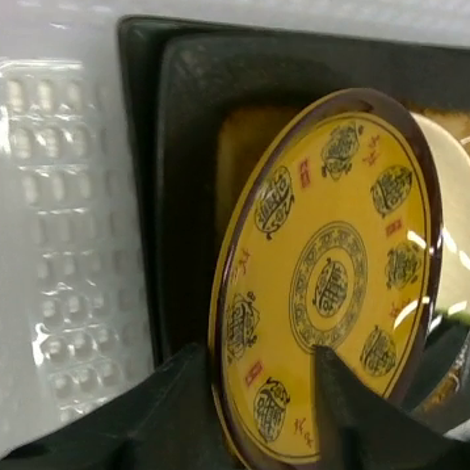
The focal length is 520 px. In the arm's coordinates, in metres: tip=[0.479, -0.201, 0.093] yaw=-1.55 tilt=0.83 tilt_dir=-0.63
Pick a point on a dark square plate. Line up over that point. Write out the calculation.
Dark square plate: at (250, 70)
Spot straight below the gripper: (198, 321)
Offset right in the image ≈ 0.022 m
Offset up in the image ≈ 0.085 m
Image right, in the arm's axes = (cos(yaw), sin(yaw)) = (cos(-1.55), sin(-1.55)) = (0.021, -1.000)
Image up, in the arm's axes = (-sin(yaw), cos(yaw)) = (1.000, 0.021)
Move = offset right × image right + offset up × image up = 0.022 × (0.021, -1.000) + 0.085 × (1.000, 0.021) = (0.085, -0.020) m
Goal = tip + move = (0.479, -0.201) + (0.085, -0.020) = (0.564, -0.221) m
Distance to move = √(0.085² + (-0.020)²) = 0.087 m
Lined up before moving (within 0.02 m)? 0.087 ≥ 0.02, so no
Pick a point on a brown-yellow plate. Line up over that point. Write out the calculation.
Brown-yellow plate: at (327, 280)
Spot straight below the gripper: (198, 321)
Offset right in the image ≈ 0.055 m
Offset up in the image ≈ 0.009 m
Image right, in the arm's axes = (cos(yaw), sin(yaw)) = (cos(-1.55), sin(-1.55)) = (0.021, -1.000)
Image up, in the arm's axes = (-sin(yaw), cos(yaw)) = (1.000, 0.021)
Move = offset right × image right + offset up × image up = 0.055 × (0.021, -1.000) + 0.009 × (1.000, 0.021) = (0.010, -0.055) m
Goal = tip + move = (0.479, -0.201) + (0.010, -0.055) = (0.489, -0.256) m
Distance to move = √(0.010² + (-0.055)²) = 0.056 m
Lined up before moving (within 0.02 m)? 0.056 ≥ 0.02, so no
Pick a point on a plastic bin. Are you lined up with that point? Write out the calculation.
Plastic bin: at (13, 214)
Spot straight below the gripper: (198, 321)
Offset right in the image ≈ -0.051 m
Offset up in the image ≈ 0.038 m
Image right, in the arm's axes = (cos(yaw), sin(yaw)) = (cos(-1.55), sin(-1.55)) = (0.021, -1.000)
Image up, in the arm's axes = (-sin(yaw), cos(yaw)) = (1.000, 0.021)
Move = offset right × image right + offset up × image up = -0.051 × (0.021, -1.000) + 0.038 × (1.000, 0.021) = (0.037, 0.052) m
Goal = tip + move = (0.479, -0.201) + (0.037, 0.052) = (0.516, -0.149) m
Distance to move = √(0.037² + 0.052²) = 0.064 m
Lined up (within 0.02 m)? 0.064 ≥ 0.02, so no
